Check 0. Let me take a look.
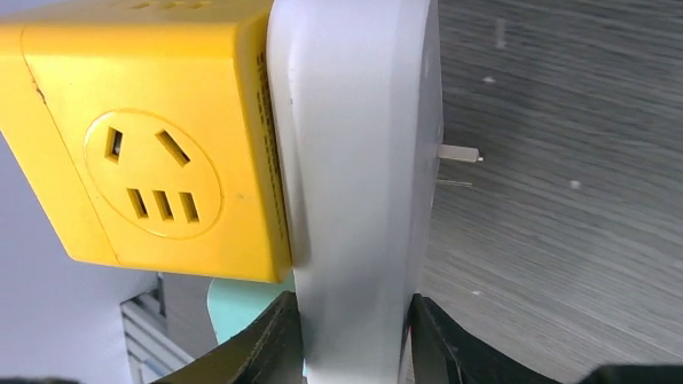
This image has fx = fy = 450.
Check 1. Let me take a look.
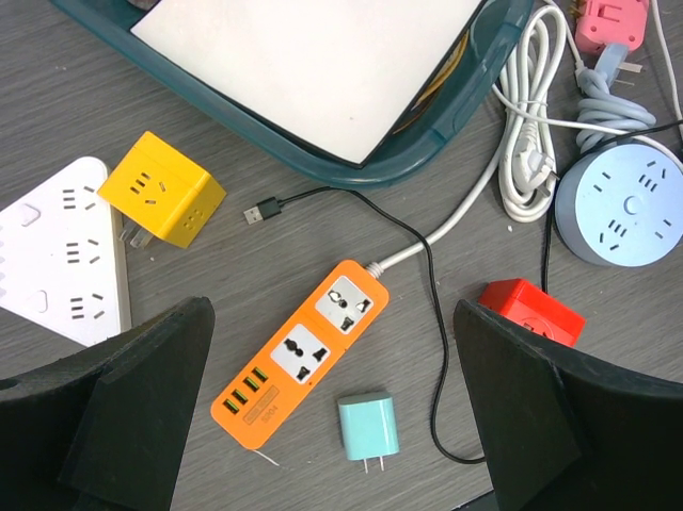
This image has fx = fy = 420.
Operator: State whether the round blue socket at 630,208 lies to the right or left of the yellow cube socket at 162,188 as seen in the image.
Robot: right
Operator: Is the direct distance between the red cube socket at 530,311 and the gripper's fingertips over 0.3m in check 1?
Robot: no
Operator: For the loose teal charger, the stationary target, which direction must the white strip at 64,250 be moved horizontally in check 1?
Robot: right
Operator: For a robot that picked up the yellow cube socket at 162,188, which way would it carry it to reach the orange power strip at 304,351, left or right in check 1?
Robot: right
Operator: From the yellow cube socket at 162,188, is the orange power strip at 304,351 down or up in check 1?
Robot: down
